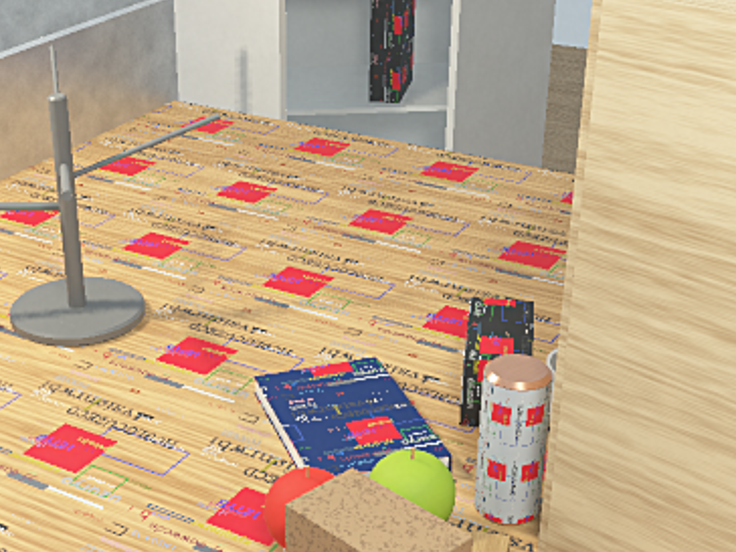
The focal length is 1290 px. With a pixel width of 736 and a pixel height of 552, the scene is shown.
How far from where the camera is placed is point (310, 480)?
0.985 metres

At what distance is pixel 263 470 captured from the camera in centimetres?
110.9

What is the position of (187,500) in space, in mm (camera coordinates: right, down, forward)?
(-152, 188, 1065)

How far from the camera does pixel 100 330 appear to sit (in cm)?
130.6

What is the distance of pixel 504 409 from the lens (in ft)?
3.274

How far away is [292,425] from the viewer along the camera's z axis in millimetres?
1141

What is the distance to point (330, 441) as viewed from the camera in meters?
1.118

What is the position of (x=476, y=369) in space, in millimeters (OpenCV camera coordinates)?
(95, 83, 1156)

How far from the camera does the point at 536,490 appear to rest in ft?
3.405

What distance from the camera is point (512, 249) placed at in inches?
60.57

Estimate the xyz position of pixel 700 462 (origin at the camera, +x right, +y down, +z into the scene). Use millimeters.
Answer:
(220, 124, 874)

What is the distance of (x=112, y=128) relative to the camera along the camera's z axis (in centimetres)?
191.5
